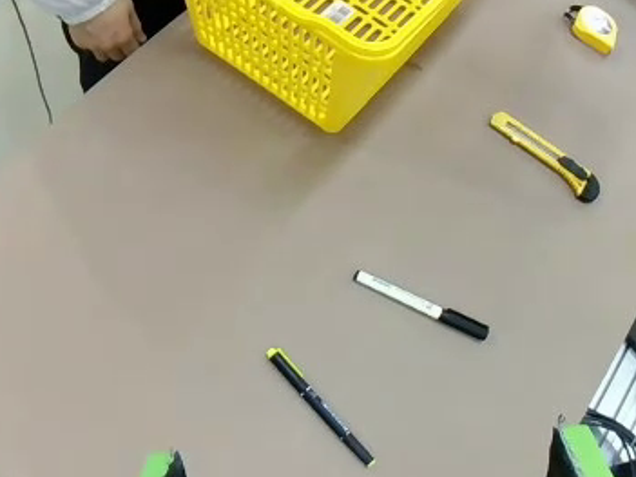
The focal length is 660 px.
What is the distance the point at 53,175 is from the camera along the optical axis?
0.606 m

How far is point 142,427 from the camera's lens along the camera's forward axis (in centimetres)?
53.0

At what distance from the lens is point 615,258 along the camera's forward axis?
2.163ft

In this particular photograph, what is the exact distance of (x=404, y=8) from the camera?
740 millimetres

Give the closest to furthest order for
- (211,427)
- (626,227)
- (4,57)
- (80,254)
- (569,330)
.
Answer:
1. (211,427)
2. (80,254)
3. (569,330)
4. (626,227)
5. (4,57)

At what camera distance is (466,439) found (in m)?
0.564

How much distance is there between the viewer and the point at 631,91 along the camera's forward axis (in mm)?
758

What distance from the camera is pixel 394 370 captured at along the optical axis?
0.580m

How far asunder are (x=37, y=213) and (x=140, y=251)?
111mm

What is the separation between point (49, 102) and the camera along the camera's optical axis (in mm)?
1656

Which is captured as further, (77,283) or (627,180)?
(627,180)

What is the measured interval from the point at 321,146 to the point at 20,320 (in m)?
0.336

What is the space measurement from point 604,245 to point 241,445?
0.429 m

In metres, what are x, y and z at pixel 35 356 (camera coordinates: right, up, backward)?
(-0.251, -0.103, -0.539)

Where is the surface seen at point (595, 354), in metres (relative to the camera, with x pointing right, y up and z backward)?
(0.279, -0.116, -0.613)

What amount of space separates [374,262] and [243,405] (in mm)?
181

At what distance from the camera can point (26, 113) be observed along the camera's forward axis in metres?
1.651

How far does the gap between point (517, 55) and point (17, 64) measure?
148.8 cm

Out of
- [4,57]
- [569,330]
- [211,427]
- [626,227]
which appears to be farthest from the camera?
[4,57]

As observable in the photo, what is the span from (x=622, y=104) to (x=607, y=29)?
0.104 meters

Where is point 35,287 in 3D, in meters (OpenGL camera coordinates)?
(-0.258, -0.044, -0.562)

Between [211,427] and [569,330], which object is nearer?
[211,427]

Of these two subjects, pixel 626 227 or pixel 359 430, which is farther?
pixel 626 227
